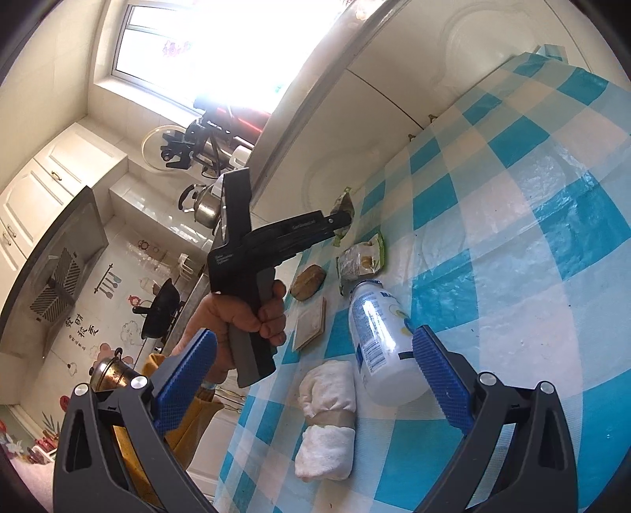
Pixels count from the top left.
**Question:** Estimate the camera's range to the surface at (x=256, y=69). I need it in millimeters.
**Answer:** 806 millimeters

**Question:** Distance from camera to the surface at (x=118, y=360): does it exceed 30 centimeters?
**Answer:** yes

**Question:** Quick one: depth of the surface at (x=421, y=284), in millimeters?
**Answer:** 178 millimeters

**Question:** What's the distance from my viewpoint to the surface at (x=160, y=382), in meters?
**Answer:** 0.066 meters

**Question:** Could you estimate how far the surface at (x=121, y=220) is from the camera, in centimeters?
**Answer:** 117.2 centimeters

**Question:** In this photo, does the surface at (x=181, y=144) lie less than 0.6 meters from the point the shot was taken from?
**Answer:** no

